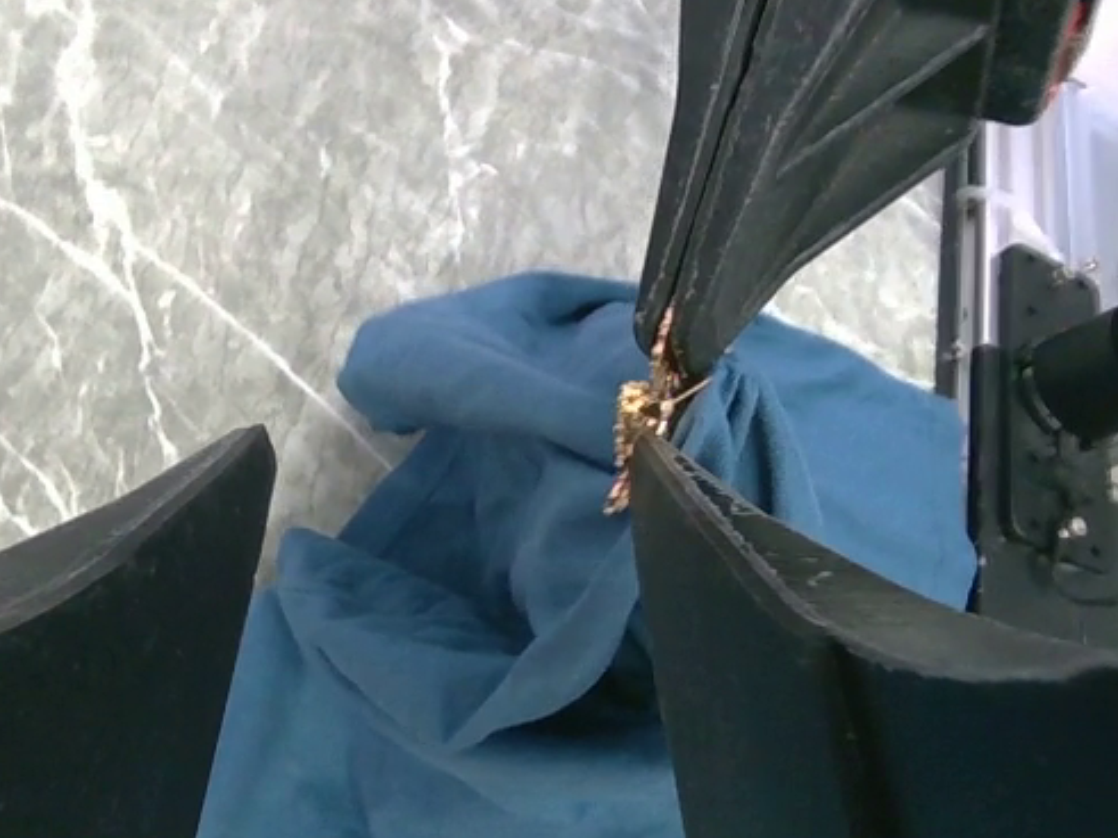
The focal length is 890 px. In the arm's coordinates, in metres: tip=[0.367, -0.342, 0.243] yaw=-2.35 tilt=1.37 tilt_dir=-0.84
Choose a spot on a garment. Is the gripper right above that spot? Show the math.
Garment: pixel (401, 793)
Going straight down, the gripper lands at: (301, 654)
Offset right in the picture: about 0.036 m
Offset up in the picture: about -0.048 m
Picture right, in the arm's axes = (cos(yaw), sin(yaw)) = (cos(-2.35), sin(-2.35)) = (-0.703, -0.711)
Picture up, in the arm's axes = (-sin(yaw), cos(yaw)) = (0.711, -0.703)
Move = offset right * picture right + offset up * picture up = 0.036 * (-0.703, -0.711) + (-0.048) * (0.711, -0.703) = (-0.059, 0.008) m
New position = tip + move = (0.367, -0.342) + (-0.059, 0.008) = (0.308, -0.334) m
Distance to move = sqrt((-0.059)^2 + 0.008^2) = 0.060 m
Lined up (within 0.02 m)? 0.060 >= 0.02, so no
